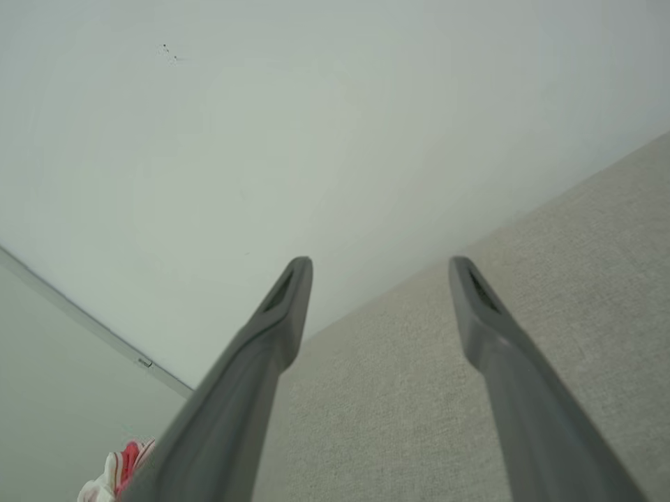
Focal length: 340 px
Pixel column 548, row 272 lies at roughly 293 mm from the camera.
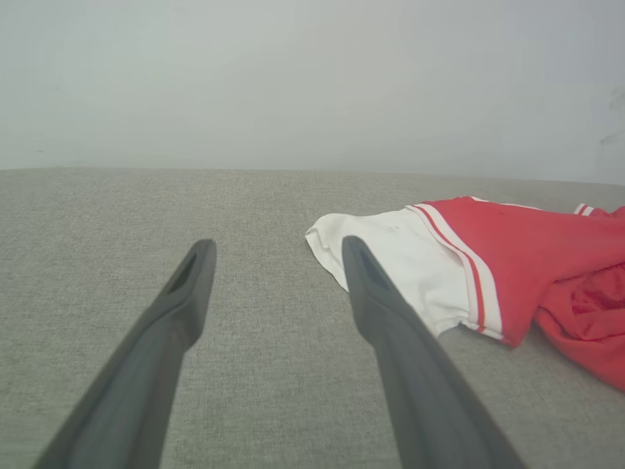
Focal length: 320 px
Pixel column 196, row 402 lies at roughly 157 mm from the camera.
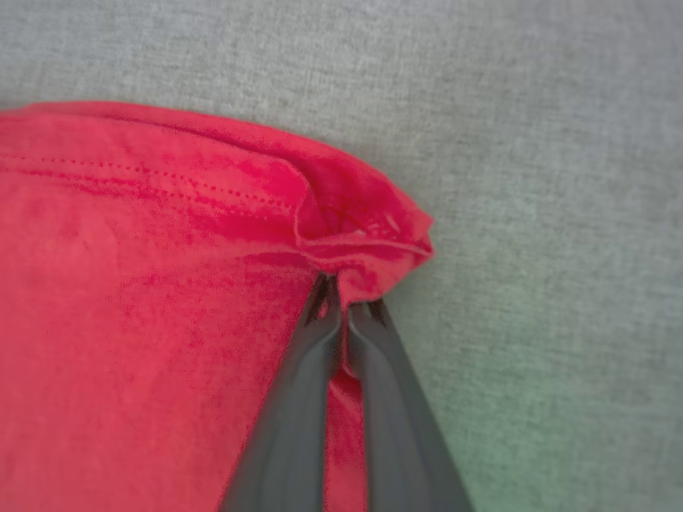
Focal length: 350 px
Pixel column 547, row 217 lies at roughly 99 mm from the camera.
